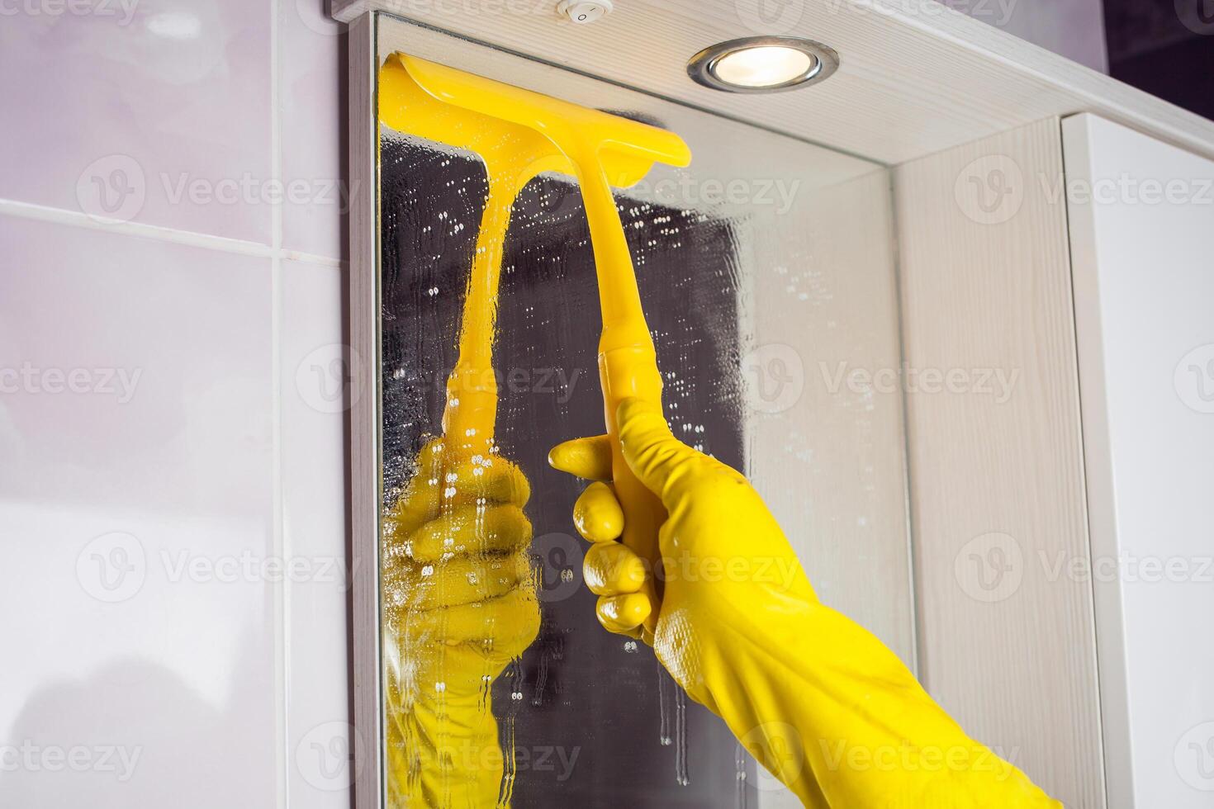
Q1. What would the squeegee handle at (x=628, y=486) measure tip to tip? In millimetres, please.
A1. 142 mm

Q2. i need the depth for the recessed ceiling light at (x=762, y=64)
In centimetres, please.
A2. 80.4 cm

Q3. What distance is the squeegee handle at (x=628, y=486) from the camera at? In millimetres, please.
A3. 757 mm

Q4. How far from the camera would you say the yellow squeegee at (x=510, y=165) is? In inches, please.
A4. 29.7 in

